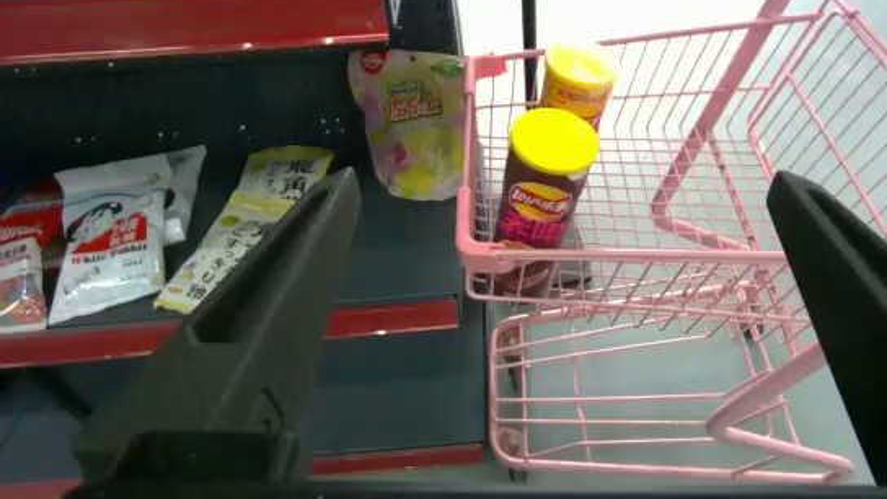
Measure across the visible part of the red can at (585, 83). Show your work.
Physical size ≈ 6.3 cm
Edge pixels: (545, 67), (611, 93)
Size in the image = √((611 - 545)² + (93 - 67)²) = 71 px
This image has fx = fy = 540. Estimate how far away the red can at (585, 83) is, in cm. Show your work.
Depth = focal length · physical size / size in the image = 540 · 6.3 / 71 = 47.9 cm
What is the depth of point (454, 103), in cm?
69.9
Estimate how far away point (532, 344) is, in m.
1.174
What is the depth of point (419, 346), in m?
1.039
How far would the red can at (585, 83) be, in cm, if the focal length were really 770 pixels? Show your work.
Depth = focal length · physical size / size in the image = 770 · 6.3 / 71 = 68.3 cm
